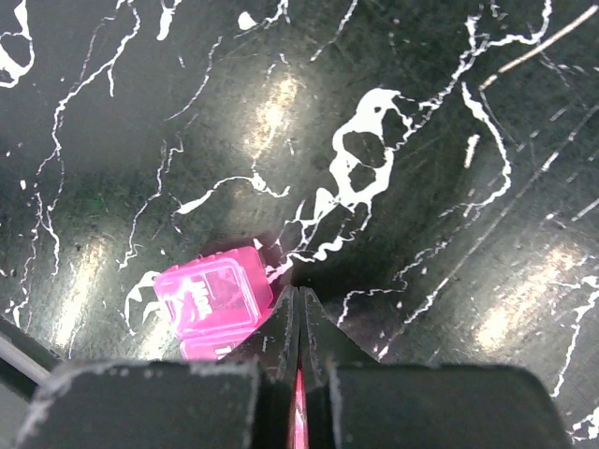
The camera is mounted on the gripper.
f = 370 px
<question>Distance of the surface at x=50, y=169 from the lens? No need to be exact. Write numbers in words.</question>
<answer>seventeen centimetres</answer>
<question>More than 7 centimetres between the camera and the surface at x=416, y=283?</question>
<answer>yes</answer>
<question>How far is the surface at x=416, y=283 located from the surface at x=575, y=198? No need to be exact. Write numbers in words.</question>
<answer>six centimetres</answer>
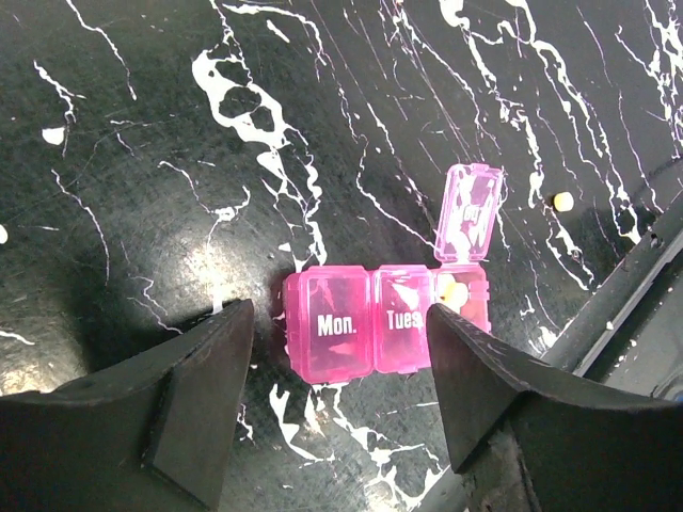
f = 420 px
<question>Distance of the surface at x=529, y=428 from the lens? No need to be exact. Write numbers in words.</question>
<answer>seven centimetres</answer>
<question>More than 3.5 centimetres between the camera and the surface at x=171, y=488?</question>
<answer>yes</answer>
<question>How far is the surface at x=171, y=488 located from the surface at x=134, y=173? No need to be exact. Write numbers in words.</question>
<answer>ten centimetres</answer>
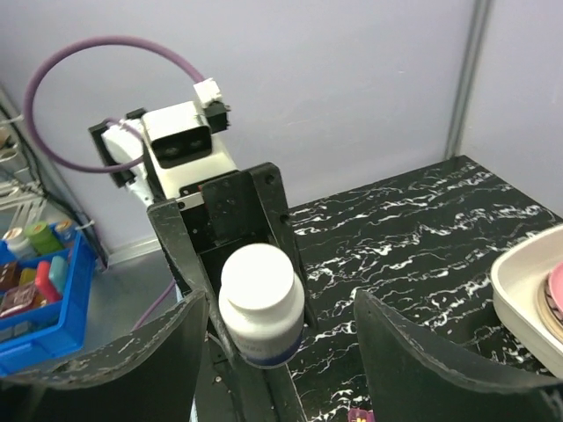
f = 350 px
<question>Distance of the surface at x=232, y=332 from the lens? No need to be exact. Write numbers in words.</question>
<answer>nineteen centimetres</answer>
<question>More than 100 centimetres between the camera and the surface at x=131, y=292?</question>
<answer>no</answer>
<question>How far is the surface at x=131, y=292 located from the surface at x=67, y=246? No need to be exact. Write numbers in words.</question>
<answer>seventeen centimetres</answer>
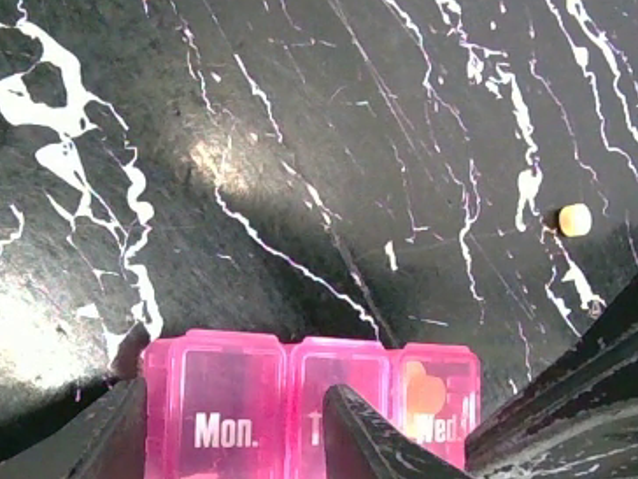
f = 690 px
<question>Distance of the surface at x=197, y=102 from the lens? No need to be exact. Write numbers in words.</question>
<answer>seventeen centimetres</answer>
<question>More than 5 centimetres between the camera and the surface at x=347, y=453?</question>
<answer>yes</answer>
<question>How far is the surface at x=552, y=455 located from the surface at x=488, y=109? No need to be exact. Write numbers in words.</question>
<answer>twelve centimetres</answer>
